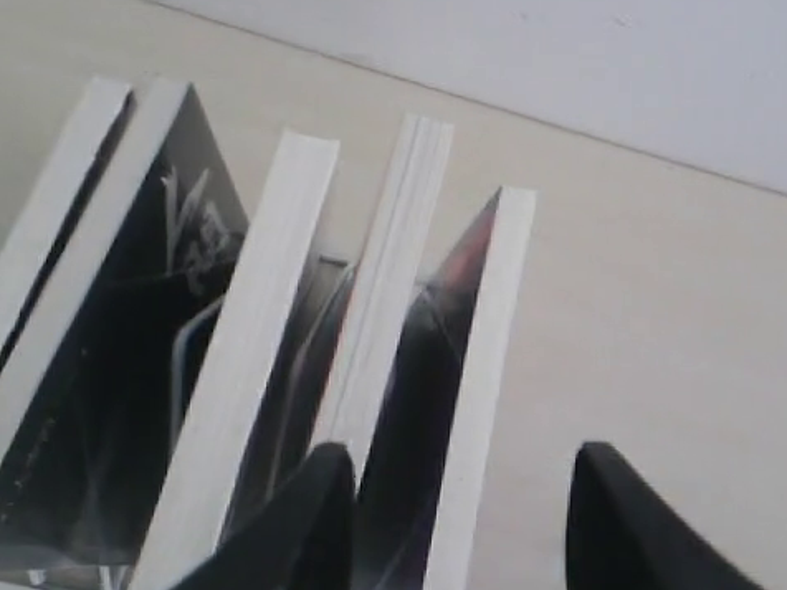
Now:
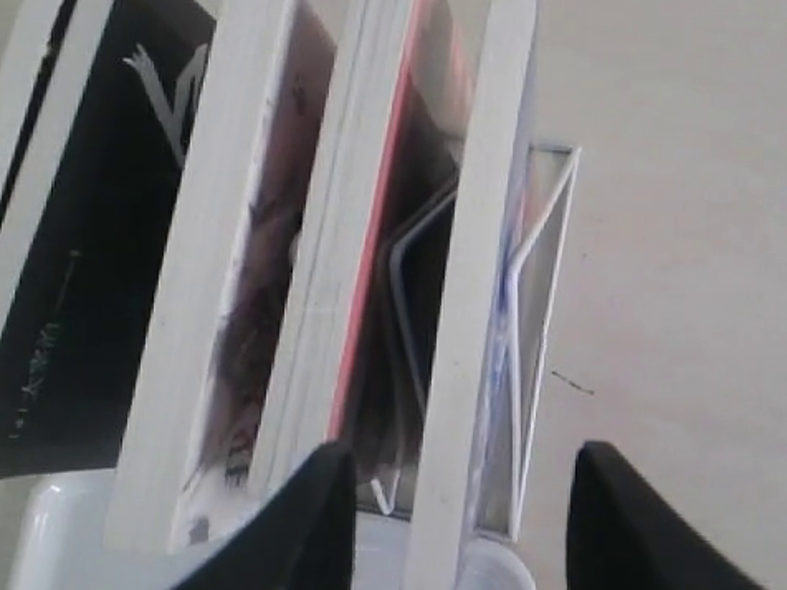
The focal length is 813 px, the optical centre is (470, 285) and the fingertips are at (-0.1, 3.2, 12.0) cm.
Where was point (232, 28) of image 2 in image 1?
[287, 169]
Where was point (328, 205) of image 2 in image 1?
[361, 334]
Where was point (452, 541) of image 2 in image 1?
out of view
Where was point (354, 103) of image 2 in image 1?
[389, 252]
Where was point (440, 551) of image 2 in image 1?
out of view
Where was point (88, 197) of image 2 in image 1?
[110, 293]
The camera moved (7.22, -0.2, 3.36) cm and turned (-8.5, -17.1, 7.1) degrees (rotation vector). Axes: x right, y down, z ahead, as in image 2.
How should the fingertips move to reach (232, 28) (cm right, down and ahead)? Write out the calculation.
Match in image 1: (287, 169)
Lens distortion: small
Without the rotation = (287, 169) rotated by (8.5, 17.1, -7.1) degrees = (510, 55)
Parallax in x = 510 - 232 = 278 px
Pixels from centre = 510 - 470 = 40 px
Depth = (focal length × move right - pixels from centre × move ahead) / parallax = (813 × 7.22 - 40 × 3.36) / 278 = (5869.86 - 134.4) / 278 = 5735.46 / 278 = 20.6 cm
Right of the camera = (x - centre x) × depth / focal length = (232 - 470) × 20.6 / 813 = -6.0 cm
Down from the camera = (y - centre y) × depth / focal length = (28 - 285) × 20.6 / 813 = -6.5 cm
Offset = (right, down, depth) - fingertips = (-6.0, -6.5, 20.6) - (-0.1, 3.2, 12.0) = (-5.9, -9.7, 8.6) cm
Between the fingers? no
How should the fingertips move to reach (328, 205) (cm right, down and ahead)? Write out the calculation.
Match in image 1: (361, 334)
Lens distortion: small
Without the rotation = (361, 334) rotated by (8.5, 17.1, -7.1) degrees = (605, 210)
Parallax in x = 605 - 328 = 277 px
Pixels from centre = 605 - 470 = 135 px
Depth = (focal length × move right - pixels from centre × move ahead) / parallax = (813 × 7.22 - 135 × 3.36) / 277 = (5869.86 - 453.6) / 277 = 5416.26 / 277 = 19.6 cm
Right of the camera = (x - centre x) × depth / focal length = (328 - 470) × 19.6 / 813 = -3.4 cm
Down from the camera = (y - centre y) × depth / focal length = (205 - 285) × 19.6 / 813 = -1.9 cm
Offset = (right, down, depth) - fingertips = (-3.4, -1.9, 19.6) - (-0.1, 3.2, 12.0) = (-3.3, -5.1, 7.6) cm
Between the fingers? no
